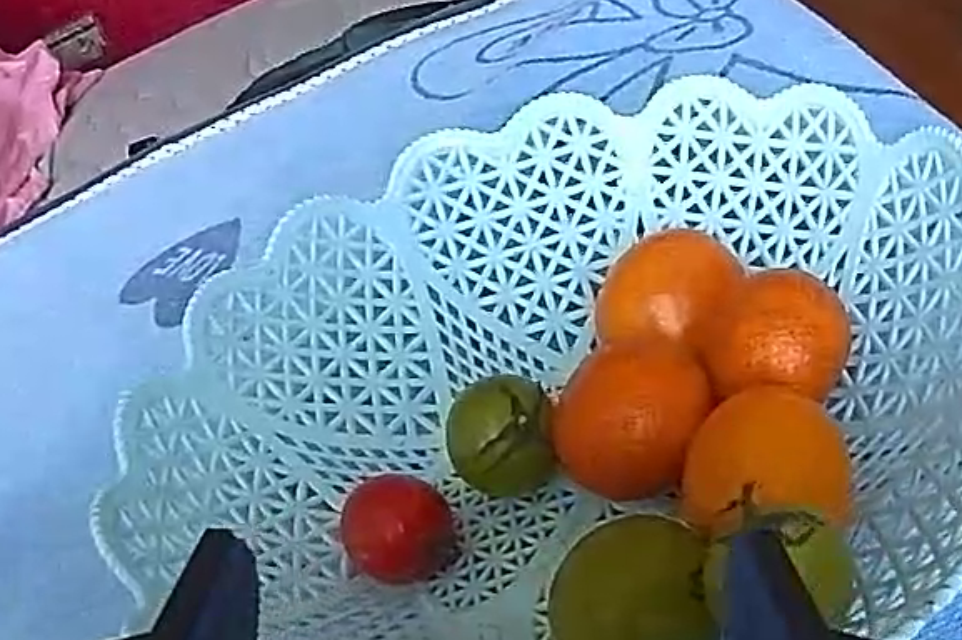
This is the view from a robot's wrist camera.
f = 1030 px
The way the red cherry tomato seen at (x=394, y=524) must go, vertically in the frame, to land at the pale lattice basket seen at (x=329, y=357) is up.
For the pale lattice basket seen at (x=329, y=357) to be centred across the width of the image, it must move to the right.
